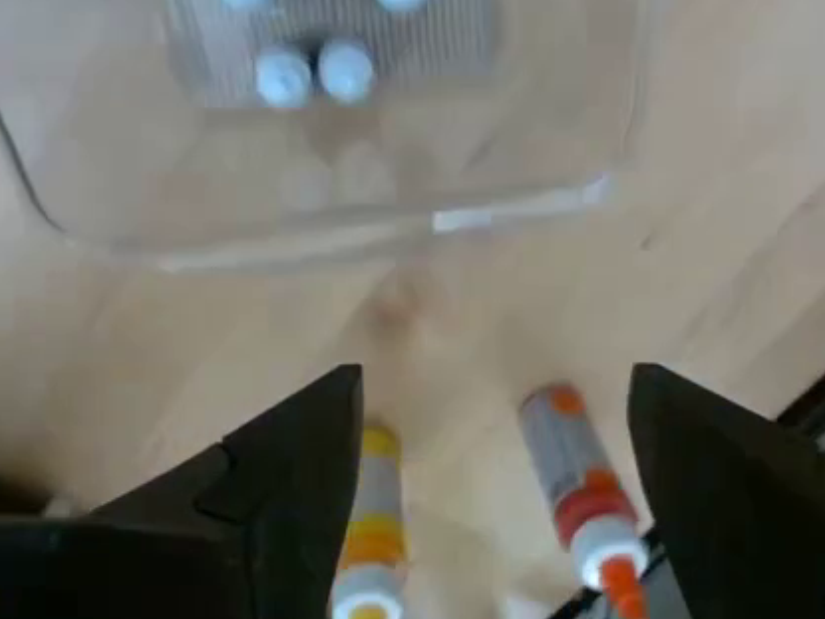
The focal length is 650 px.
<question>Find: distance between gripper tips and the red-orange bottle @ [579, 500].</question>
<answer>About 7.1 inches.</answer>
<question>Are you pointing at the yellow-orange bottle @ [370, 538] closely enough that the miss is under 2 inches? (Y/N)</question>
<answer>N.</answer>
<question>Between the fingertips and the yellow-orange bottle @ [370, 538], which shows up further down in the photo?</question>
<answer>The yellow-orange bottle @ [370, 538] is further down in the photo.</answer>
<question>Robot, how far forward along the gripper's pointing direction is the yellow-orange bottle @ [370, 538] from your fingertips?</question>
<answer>Around 4.5 inches forward.</answer>
